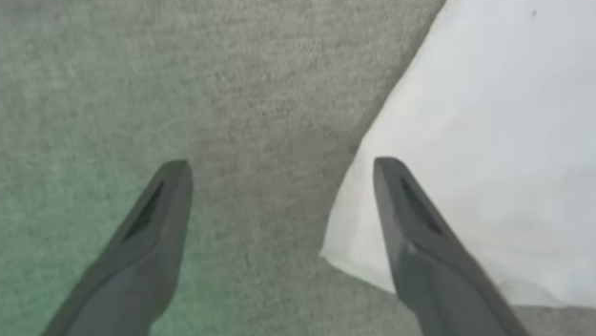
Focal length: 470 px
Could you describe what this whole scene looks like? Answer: A piece of plain white material, which looks like cloth, lies on a grey-green, fabric-like surface and runs off the right side of the view. Two dark grey gripper fingers reach in from the bottom, with the right one in front of the white material.
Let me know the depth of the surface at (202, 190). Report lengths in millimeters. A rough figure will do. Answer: ~117 mm.
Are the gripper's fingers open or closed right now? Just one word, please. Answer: Open
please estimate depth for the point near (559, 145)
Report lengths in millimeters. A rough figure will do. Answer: ~125 mm.
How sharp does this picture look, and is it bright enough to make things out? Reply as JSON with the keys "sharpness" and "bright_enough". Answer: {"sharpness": "soft and slightly blurry", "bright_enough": true}
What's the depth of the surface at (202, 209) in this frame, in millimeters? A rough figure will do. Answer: ~117 mm.
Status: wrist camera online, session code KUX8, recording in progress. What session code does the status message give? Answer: The session code is KUX8.
